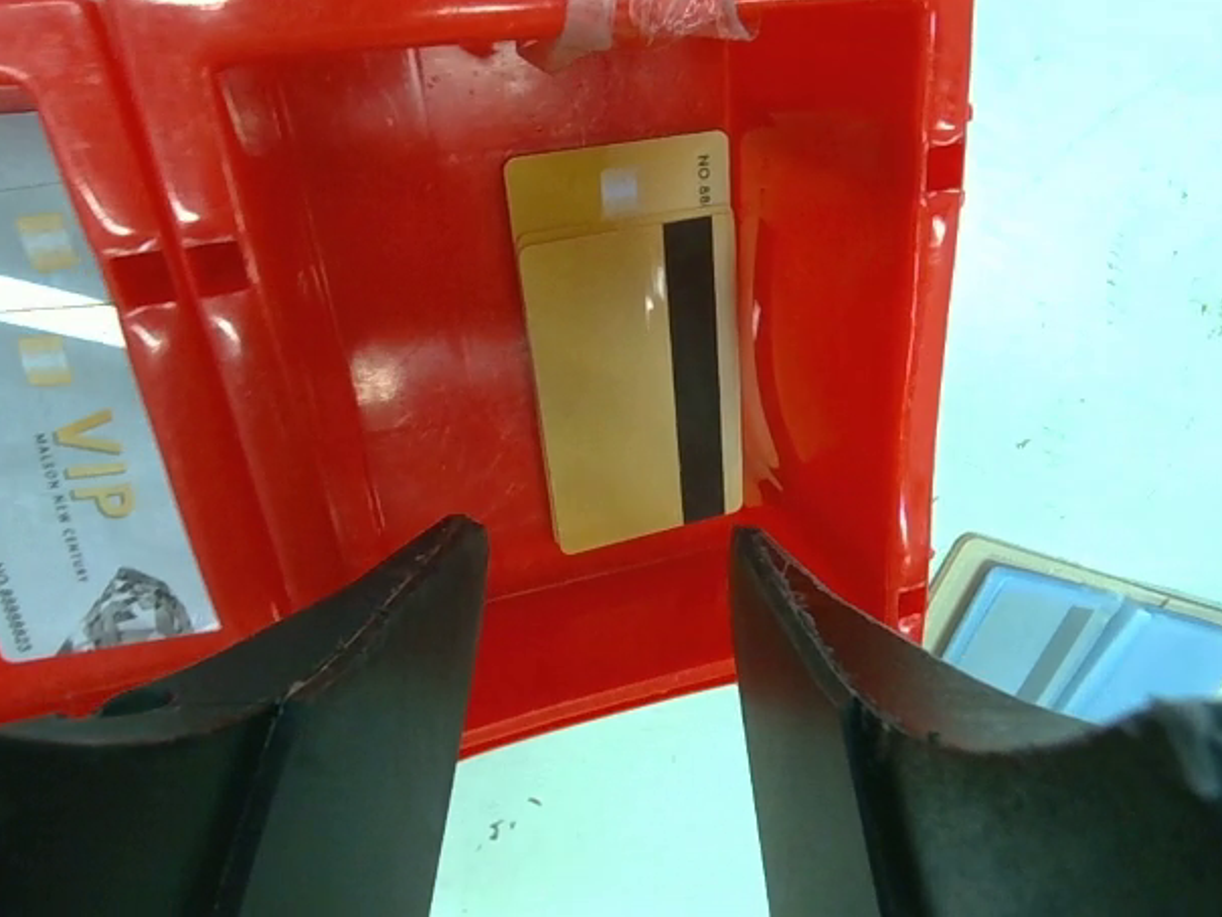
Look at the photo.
1. distance from camera to the gold card seen at x=628, y=288 in centimetres? No need to be exact. Reply in plain English.
The gold card seen at x=628, y=288 appears at a camera distance of 21 cm.
2. Would a ruler show the gold card seen at x=628, y=288 as wider than 3 cm? True or false?
true
